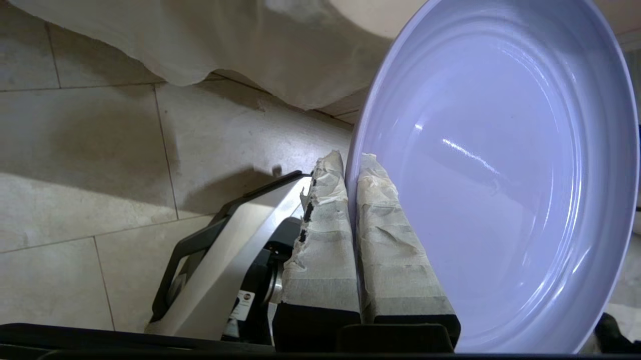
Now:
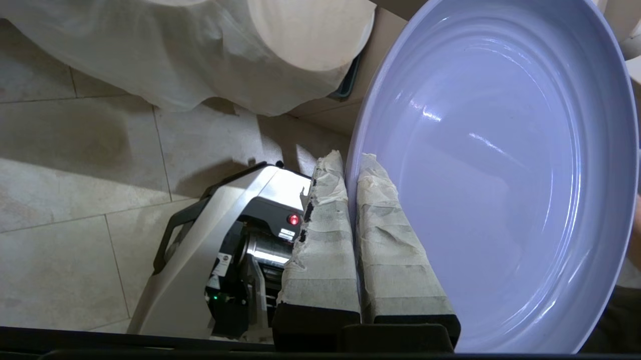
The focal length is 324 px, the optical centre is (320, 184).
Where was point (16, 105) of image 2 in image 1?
out of view
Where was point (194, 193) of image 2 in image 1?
[206, 209]
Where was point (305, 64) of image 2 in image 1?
[379, 25]
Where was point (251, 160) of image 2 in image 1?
[276, 168]
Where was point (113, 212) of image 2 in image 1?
[105, 233]
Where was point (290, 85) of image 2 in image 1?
[349, 60]
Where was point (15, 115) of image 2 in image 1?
out of view
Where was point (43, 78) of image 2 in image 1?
[16, 62]
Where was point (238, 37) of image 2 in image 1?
out of view
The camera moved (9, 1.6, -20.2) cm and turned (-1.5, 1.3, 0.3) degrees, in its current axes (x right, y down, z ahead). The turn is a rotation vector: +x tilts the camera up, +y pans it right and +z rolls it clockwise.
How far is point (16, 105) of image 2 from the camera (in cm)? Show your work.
Same point in image 1: out of view, so can't triangulate
Depth ≈ 80.4 cm
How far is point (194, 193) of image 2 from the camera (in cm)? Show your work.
Same point in image 1: (206, 209)
Lens distortion: small
Corrected for the turn = (206, 209) rotated by (1.5, -1.3, -0.3) degrees = (198, 201)
Disparity in y = 201 − 193 = 8 px, too small to triangulate
Depth ≈ 100.4 cm
